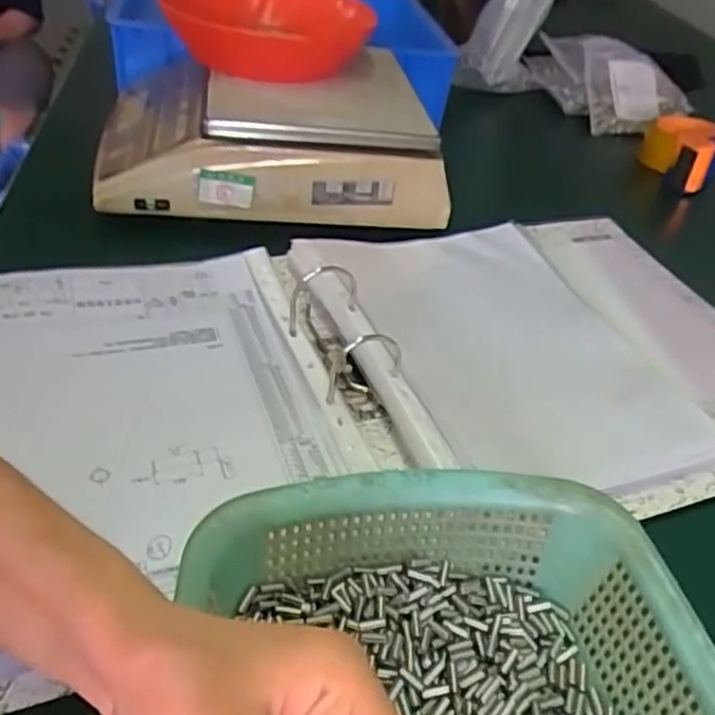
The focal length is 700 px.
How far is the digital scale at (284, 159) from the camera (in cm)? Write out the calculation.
Endpoints: (97, 148), (445, 163)
Real size ≈ 34.1 cm
Size in pixels = √((445 - 97)² + (163 - 148)²) = 348 px
Distance = focal length · real size / size in pixels = 700 · 34.1 / 348 = 68.6 cm
